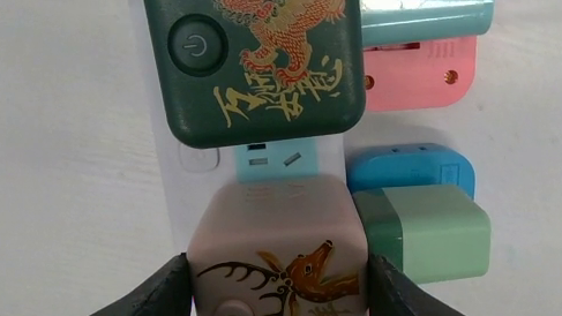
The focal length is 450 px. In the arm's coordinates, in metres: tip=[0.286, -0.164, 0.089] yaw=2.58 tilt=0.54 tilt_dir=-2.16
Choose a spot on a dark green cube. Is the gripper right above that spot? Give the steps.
Dark green cube: pixel (249, 22)
Where the gripper would land: (283, 262)
Offset right in the image ≈ -0.009 m
Offset up in the image ≈ 0.074 m
Image right, in the arm's axes = (cos(yaw), sin(yaw)) = (cos(2.58), sin(2.58)) = (-0.846, 0.533)
Image up, in the arm's axes = (-sin(yaw), cos(yaw)) = (-0.533, -0.846)
Move = offset right · image right + offset up · image up = -0.009 · (-0.846, 0.533) + 0.074 · (-0.533, -0.846) = (-0.032, -0.067) m
Goal = tip + move = (0.286, -0.164) + (-0.032, -0.067) = (0.254, -0.231) m
Distance to move = √((-0.032)² + (-0.067)²) = 0.074 m
Lined up (within 0.02 m)? 0.074 ≥ 0.02, so no
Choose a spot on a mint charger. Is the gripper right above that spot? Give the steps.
Mint charger: pixel (424, 232)
Where the gripper would land: (283, 262)
Offset right in the image ≈ 0.048 m
Offset up in the image ≈ 0.007 m
Image right, in the arm's axes = (cos(yaw), sin(yaw)) = (cos(2.58), sin(2.58)) = (-0.846, 0.533)
Image up, in the arm's axes = (-sin(yaw), cos(yaw)) = (-0.533, -0.846)
Move = offset right · image right + offset up · image up = 0.048 · (-0.846, 0.533) + 0.007 · (-0.533, -0.846) = (-0.044, 0.020) m
Goal = tip + move = (0.286, -0.164) + (-0.044, 0.020) = (0.242, -0.144) m
Distance to move = √((-0.044)² + 0.020²) = 0.048 m
Lined up (within 0.02 m)? 0.048 ≥ 0.02, so no
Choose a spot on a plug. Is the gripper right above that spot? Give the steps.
Plug: pixel (278, 284)
Where the gripper would land: (283, 262)
Offset right in the image ≈ -0.002 m
Offset up in the image ≈ 0.003 m
Image right, in the arm's axes = (cos(yaw), sin(yaw)) = (cos(2.58), sin(2.58)) = (-0.846, 0.533)
Image up, in the arm's axes = (-sin(yaw), cos(yaw)) = (-0.533, -0.846)
Move = offset right · image right + offset up · image up = -0.002 · (-0.846, 0.533) + 0.003 · (-0.533, -0.846) = (0.000, -0.004) m
Goal = tip + move = (0.286, -0.164) + (0.000, -0.004) = (0.286, -0.168) m
Distance to move = √(0.000² + (-0.004)²) = 0.004 m
Lined up (within 0.02 m)? 0.004 < 0.02, so yes
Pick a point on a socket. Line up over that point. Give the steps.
Socket: pixel (197, 175)
Where the gripper would land: (283, 262)
Offset right in the image ≈ -0.044 m
Offset up in the image ≈ 0.008 m
Image right, in the arm's axes = (cos(yaw), sin(yaw)) = (cos(2.58), sin(2.58)) = (-0.846, 0.533)
Image up, in the arm's axes = (-sin(yaw), cos(yaw)) = (-0.533, -0.846)
Move = offset right · image right + offset up · image up = -0.044 · (-0.846, 0.533) + 0.008 · (-0.533, -0.846) = (0.033, -0.030) m
Goal = tip + move = (0.286, -0.164) + (0.033, -0.030) = (0.319, -0.194) m
Distance to move = √(0.033² + (-0.030)²) = 0.045 m
Lined up already (within 0.02 m)? 0.045 ≥ 0.02, so no
